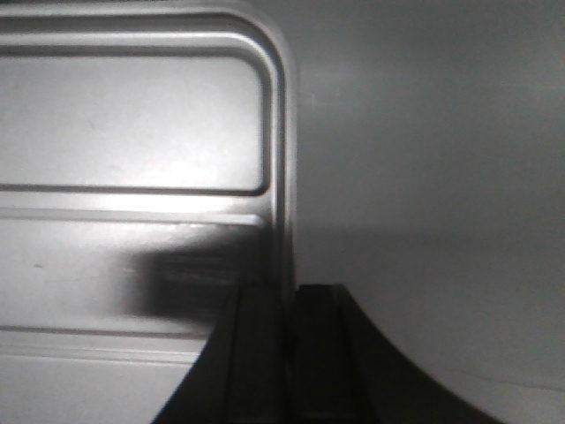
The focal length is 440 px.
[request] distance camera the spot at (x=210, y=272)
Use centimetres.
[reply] Estimated at 12.7 cm.
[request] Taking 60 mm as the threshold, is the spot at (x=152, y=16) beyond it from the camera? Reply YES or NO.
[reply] YES
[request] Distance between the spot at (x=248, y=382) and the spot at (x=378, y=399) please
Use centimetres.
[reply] Roughly 2.2 cm in a straight line.
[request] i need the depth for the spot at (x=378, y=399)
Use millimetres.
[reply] That's 68 mm.
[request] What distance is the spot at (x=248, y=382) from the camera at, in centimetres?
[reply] Maybe 7.7 cm.
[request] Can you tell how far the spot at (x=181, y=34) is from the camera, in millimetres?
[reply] About 116 mm.
